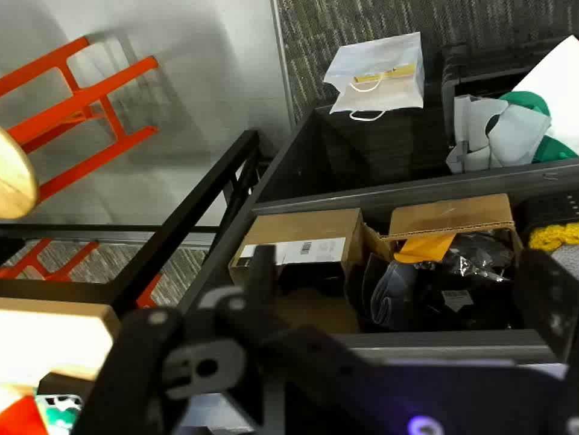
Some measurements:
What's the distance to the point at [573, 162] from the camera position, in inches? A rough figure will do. ~27 in.
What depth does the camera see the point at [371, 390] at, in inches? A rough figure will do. ~3 in.
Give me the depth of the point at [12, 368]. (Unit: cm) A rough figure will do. ~109 cm.
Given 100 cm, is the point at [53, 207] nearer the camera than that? No.
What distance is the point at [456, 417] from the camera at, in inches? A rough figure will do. ~3 in.
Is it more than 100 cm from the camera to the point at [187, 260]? Yes.
